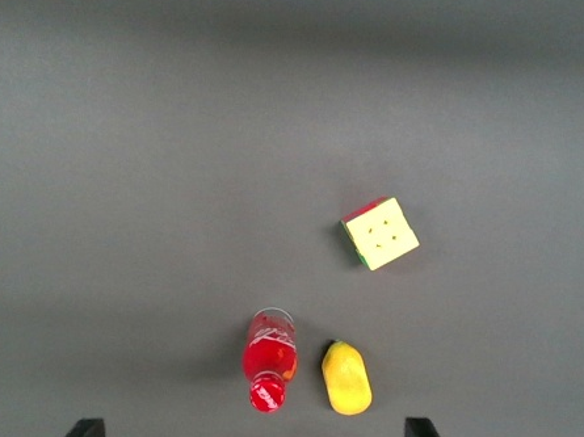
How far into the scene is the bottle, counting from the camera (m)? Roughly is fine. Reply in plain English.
About 0.45 m.
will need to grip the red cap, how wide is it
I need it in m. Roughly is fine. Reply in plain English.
Around 0.03 m, I'd say.
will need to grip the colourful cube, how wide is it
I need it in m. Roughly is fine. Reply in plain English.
0.06 m
